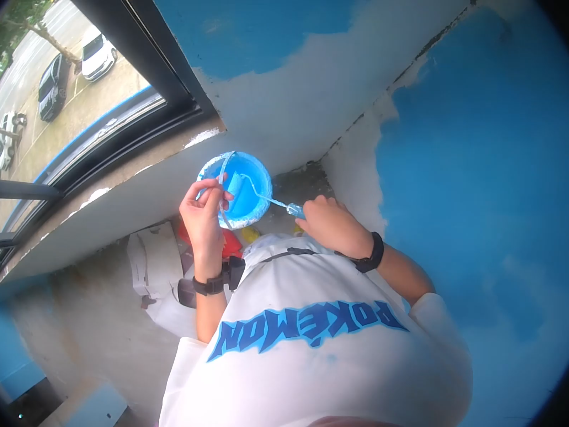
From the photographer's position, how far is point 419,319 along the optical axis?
28.7 centimetres

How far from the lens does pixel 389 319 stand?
258mm

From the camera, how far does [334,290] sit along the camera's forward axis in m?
0.332

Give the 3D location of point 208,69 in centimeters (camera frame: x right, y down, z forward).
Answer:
(-10.7, -20.6, 25.0)

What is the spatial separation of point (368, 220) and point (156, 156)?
1.151 meters

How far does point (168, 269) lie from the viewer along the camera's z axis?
1628 mm

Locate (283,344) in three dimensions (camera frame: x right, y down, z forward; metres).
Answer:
(0.000, 0.159, 0.231)

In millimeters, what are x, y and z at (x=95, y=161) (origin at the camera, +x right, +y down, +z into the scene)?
(-559, -151, 452)

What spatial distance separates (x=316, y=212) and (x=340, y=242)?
67mm

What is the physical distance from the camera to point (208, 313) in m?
0.372

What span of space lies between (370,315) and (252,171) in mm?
412

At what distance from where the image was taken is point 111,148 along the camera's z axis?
1.489 ft

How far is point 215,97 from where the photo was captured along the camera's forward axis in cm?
33.7

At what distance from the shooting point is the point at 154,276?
5.313 feet

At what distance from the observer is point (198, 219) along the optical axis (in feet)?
1.127

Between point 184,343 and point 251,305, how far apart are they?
0.572ft

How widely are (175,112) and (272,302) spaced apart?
49.1 cm
